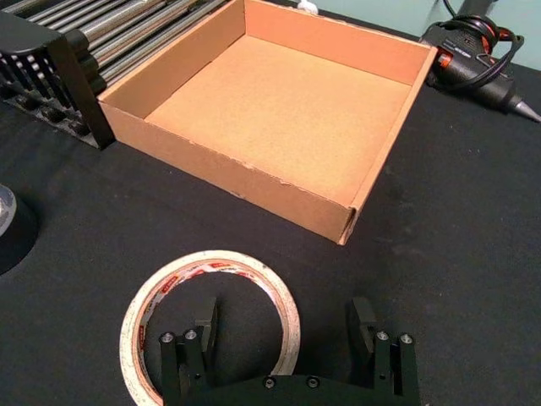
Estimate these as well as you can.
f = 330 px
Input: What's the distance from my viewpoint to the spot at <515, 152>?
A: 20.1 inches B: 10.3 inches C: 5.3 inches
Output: B
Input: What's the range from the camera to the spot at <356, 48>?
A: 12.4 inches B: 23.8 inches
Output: A
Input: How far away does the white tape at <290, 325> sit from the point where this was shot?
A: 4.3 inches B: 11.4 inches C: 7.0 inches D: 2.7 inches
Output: C
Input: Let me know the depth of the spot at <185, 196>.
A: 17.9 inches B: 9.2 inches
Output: B
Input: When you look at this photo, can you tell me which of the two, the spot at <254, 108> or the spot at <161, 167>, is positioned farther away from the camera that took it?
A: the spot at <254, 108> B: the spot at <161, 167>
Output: A
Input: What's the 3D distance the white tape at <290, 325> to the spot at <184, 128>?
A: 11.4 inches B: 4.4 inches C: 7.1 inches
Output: C
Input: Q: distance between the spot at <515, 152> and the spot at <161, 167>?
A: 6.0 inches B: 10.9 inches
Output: B
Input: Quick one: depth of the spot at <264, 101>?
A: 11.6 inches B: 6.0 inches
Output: A
